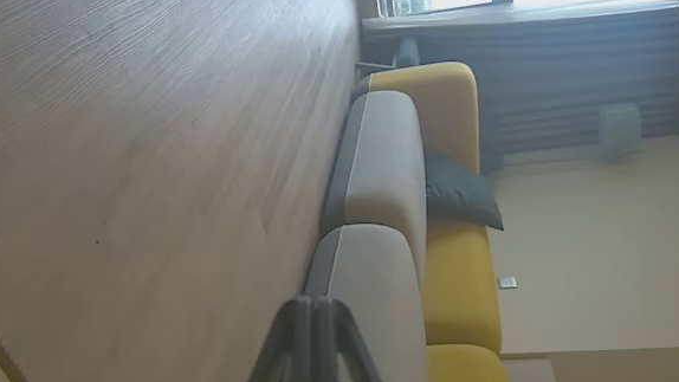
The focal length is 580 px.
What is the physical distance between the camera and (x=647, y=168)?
12.678ft

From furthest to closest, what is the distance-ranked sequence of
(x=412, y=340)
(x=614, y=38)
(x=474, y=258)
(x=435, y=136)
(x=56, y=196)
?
(x=614, y=38), (x=435, y=136), (x=474, y=258), (x=412, y=340), (x=56, y=196)

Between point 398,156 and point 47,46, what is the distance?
67.59 inches

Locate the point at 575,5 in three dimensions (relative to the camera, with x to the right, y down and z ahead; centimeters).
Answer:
(155.0, -122.5, 394.4)

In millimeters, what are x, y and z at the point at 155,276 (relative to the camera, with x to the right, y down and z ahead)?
(-312, 143, 957)

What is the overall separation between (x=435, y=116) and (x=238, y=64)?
1805 millimetres

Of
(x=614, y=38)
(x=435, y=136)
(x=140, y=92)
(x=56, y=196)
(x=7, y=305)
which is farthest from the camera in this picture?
(x=614, y=38)

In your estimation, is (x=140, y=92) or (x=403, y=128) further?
(x=403, y=128)

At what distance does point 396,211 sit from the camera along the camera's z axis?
2083 mm

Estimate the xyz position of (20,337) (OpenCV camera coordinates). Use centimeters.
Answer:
(-36.7, 16.7, 63.8)

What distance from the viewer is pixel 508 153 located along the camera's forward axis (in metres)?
4.146

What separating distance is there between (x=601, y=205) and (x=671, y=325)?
3.388 feet

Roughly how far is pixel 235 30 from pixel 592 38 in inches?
120.63

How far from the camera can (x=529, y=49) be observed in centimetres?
385.1

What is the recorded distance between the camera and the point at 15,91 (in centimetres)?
68.9

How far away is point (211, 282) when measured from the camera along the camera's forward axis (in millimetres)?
1160

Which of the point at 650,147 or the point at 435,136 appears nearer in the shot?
the point at 435,136

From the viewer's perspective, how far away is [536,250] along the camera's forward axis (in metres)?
3.220

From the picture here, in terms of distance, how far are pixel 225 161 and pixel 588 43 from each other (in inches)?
128.17

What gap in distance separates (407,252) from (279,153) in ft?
1.759

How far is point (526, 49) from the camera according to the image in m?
3.851

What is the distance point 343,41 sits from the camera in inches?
117.94

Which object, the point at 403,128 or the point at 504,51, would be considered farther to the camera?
the point at 504,51
